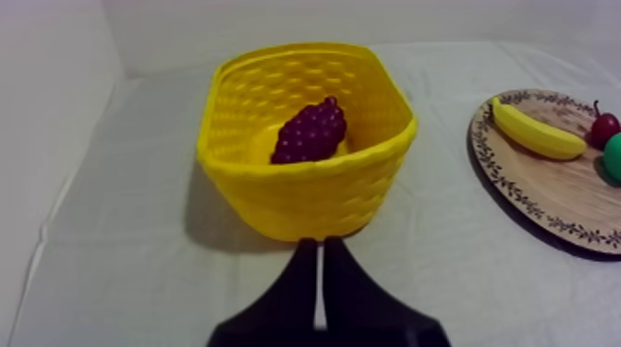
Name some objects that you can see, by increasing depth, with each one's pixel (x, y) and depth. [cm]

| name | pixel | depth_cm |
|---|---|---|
| brown wooden plate | [575, 201] | 34.4 |
| green round fruit | [612, 154] | 34.7 |
| yellow banana | [546, 140] | 38.5 |
| red cherry | [605, 125] | 38.7 |
| purple grape bunch | [315, 133] | 40.6 |
| yellow basket | [253, 93] | 45.1 |

